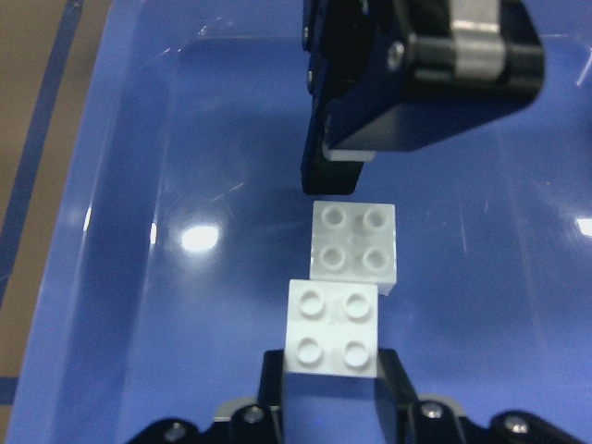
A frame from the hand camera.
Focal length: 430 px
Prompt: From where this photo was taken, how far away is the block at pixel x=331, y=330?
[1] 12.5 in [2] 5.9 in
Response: 2

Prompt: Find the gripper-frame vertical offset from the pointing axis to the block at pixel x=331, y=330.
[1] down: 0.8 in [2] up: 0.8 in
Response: 2

